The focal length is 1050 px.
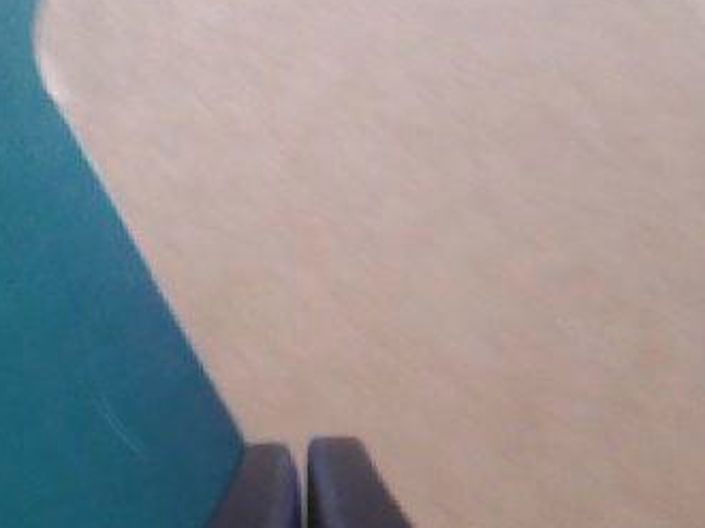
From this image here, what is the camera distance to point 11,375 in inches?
8.91

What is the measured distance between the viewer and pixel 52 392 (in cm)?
22.5

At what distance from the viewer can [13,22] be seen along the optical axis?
0.25 metres

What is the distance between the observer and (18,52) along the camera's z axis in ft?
0.80

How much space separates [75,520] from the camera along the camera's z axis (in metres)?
0.22

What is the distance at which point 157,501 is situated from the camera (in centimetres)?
21.8

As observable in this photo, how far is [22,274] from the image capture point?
0.23 metres
